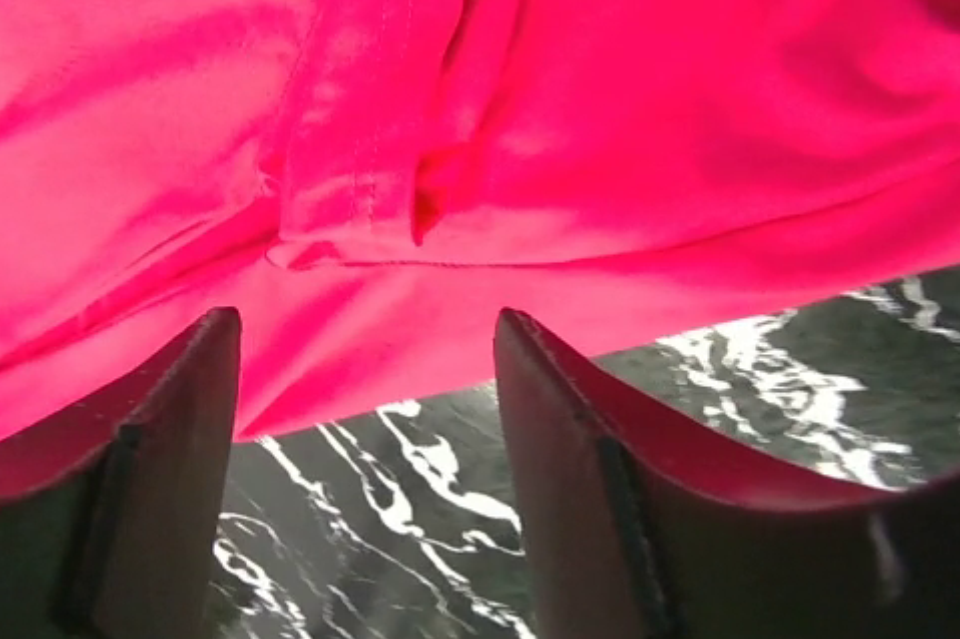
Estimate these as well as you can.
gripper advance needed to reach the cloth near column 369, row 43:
3.6 inches
